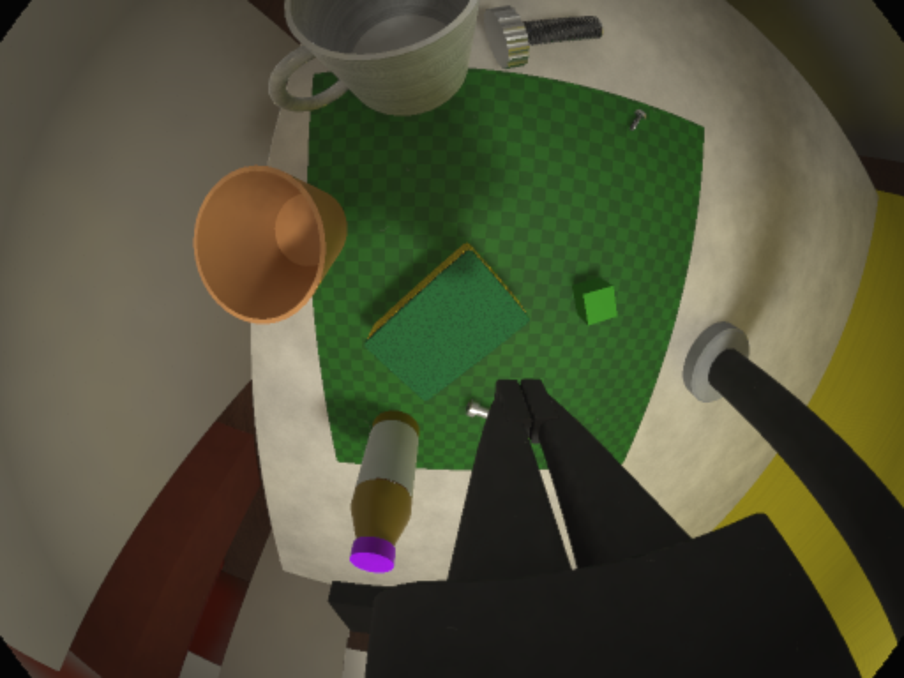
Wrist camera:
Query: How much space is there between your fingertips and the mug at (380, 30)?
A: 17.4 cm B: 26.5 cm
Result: B
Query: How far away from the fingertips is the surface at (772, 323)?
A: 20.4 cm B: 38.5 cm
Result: B
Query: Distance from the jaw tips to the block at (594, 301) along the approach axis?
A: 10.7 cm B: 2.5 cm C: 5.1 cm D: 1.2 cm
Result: A
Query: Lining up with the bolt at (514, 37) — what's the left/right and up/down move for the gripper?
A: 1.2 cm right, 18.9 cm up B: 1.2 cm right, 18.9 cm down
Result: A
